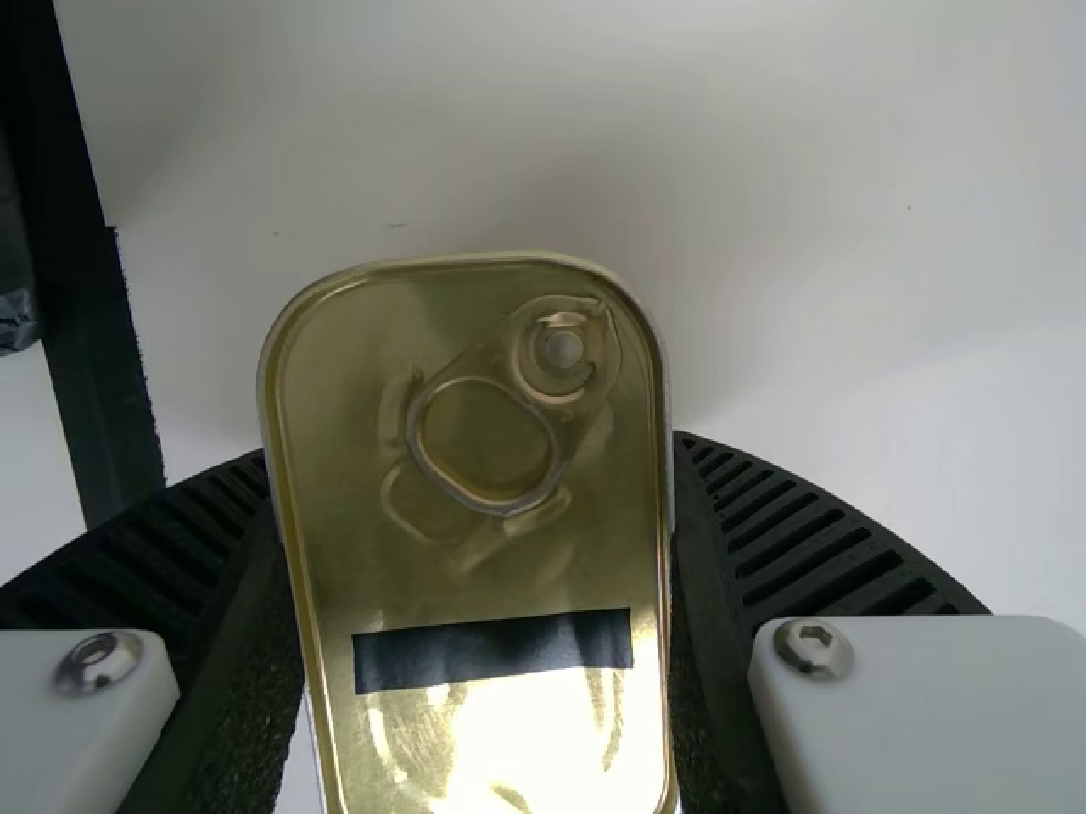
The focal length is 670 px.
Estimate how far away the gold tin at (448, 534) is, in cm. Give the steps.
Actual size ~ 5.2 cm
Edges: (283, 538), (668, 531)
Apparent size = sqrt((668 - 283)**2 + (538 - 531)**2) = 385 px
Distance from the camera = focal length * actual size / apparent size = 670 * 5.2 / 385 = 9.0 cm
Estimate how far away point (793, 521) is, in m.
0.089
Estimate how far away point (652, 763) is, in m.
0.097
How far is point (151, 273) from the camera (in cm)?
14.2
